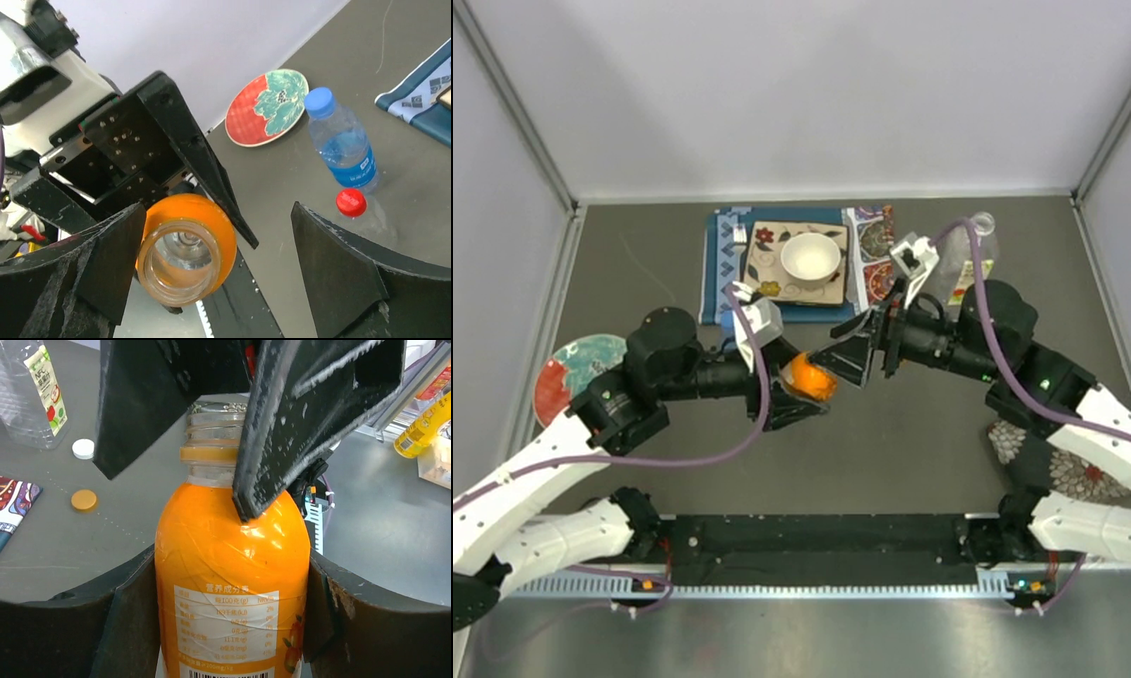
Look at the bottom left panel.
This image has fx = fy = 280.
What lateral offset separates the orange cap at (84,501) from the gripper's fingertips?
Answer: Approximately 24.2 cm to the left.
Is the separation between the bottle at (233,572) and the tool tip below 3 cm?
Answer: no
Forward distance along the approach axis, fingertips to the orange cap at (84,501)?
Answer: Close to 21.7 cm.
